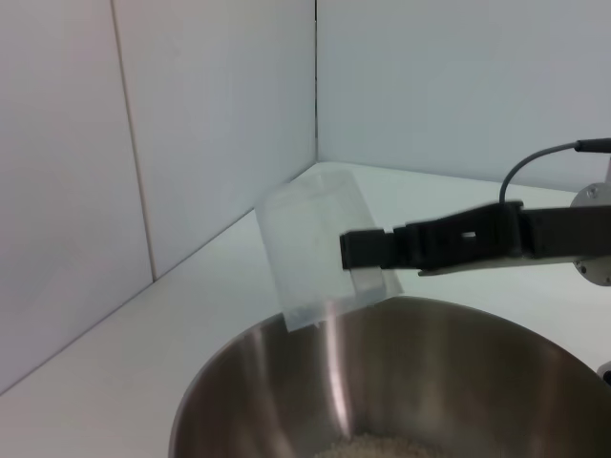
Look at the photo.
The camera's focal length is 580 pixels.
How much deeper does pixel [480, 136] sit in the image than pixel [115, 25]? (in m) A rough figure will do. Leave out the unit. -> 0.31
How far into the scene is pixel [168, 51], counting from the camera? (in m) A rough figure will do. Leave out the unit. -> 0.53
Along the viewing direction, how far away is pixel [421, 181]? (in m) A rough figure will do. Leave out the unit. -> 0.80
